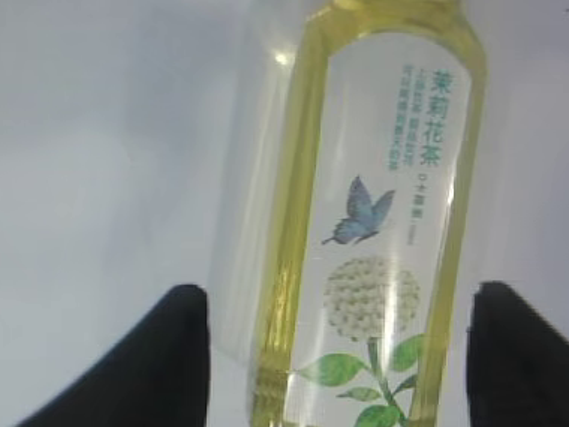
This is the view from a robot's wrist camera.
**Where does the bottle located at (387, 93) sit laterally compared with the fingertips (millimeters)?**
right: 15 millimeters

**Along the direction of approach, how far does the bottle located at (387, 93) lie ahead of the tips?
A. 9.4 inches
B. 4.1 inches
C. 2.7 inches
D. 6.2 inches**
B

